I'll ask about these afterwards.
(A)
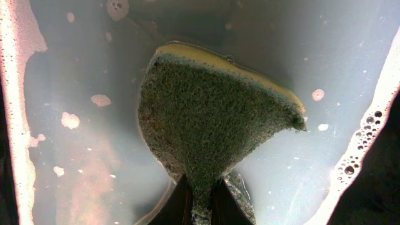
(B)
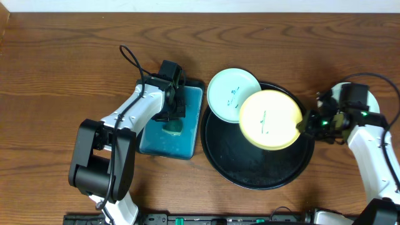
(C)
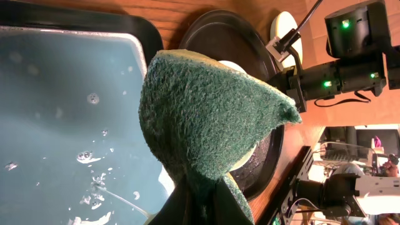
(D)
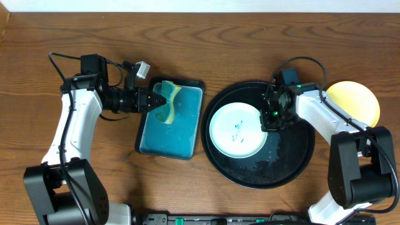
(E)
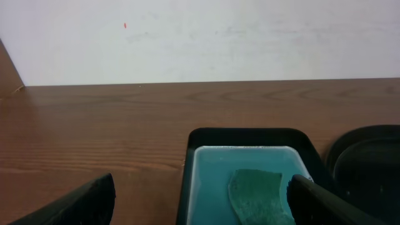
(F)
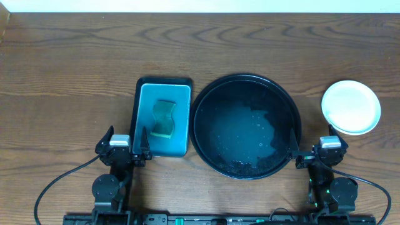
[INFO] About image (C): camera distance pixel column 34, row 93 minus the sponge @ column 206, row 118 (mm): 97
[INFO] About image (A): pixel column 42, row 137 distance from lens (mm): 98
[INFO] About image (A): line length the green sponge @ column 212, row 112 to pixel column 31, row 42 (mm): 80
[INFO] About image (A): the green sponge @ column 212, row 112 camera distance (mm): 80
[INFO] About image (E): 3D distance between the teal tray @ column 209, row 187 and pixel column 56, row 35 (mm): 577
